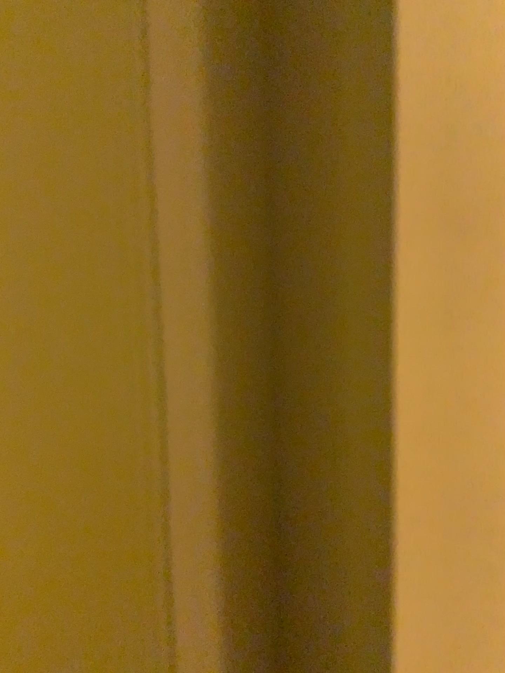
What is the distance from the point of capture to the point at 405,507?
1.82 feet

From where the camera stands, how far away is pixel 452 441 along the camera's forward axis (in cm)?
63

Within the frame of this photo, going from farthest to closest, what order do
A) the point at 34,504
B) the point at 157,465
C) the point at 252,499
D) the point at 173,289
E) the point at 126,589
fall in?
the point at 34,504, the point at 126,589, the point at 252,499, the point at 157,465, the point at 173,289

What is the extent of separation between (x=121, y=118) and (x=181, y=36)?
8 cm

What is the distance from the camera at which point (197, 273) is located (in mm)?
512

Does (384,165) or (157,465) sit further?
(157,465)

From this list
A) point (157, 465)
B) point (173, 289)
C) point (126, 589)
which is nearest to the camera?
point (173, 289)

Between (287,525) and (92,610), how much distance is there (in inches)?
9.0

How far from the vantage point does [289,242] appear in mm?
534

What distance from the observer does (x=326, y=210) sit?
0.50 meters

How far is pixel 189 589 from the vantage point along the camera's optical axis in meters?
0.54

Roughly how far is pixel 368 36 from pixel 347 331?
245 mm

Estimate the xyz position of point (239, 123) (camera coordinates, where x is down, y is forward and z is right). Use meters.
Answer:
(-0.19, 0.52, -0.01)

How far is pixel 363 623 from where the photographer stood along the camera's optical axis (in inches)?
21.1

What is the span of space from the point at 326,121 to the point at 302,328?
0.18 metres

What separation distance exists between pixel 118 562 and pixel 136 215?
1.11 ft

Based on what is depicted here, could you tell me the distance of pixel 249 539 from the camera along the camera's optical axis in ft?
1.79

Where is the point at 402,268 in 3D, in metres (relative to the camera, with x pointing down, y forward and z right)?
(-0.05, 0.47, 0.13)

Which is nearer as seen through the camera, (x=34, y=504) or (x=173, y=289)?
(x=173, y=289)

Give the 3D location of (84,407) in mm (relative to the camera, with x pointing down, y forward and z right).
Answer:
(78, 568, -167)

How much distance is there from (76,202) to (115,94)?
107 millimetres

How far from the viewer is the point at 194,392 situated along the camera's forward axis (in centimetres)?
51
